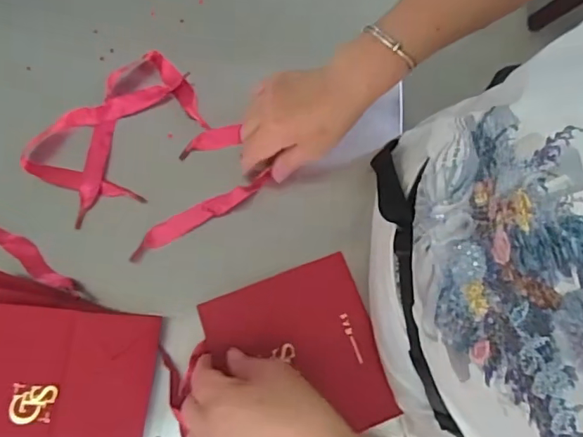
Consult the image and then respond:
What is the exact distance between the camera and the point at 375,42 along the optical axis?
389 millimetres

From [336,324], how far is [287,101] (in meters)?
0.201

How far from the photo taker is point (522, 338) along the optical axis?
255mm

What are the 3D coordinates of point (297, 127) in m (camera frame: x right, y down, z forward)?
(0.005, -0.079, 0.409)

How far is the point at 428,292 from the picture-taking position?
326 mm

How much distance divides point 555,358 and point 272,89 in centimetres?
28.6

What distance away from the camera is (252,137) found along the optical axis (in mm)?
423

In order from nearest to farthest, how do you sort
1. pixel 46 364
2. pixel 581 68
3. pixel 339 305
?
pixel 581 68 < pixel 46 364 < pixel 339 305

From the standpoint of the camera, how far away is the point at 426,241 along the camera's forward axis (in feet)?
1.096

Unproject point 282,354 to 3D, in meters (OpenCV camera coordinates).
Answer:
(-0.009, 0.112, 0.440)

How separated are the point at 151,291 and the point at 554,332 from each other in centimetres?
35.3

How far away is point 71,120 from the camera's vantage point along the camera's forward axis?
0.488m

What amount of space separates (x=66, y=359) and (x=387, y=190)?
294 millimetres

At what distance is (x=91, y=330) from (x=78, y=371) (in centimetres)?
3.2

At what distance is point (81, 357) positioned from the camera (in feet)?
1.355

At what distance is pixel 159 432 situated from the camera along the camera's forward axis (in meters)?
0.442

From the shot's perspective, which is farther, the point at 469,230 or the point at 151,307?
the point at 151,307

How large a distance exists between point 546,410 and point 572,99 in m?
0.135

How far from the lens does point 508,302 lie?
0.269 m

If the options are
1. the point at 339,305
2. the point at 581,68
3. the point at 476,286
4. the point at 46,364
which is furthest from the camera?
the point at 339,305

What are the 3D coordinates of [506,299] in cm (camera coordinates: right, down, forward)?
(11.2, 4.0, 27.1)

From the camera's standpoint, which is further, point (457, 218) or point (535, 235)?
point (457, 218)
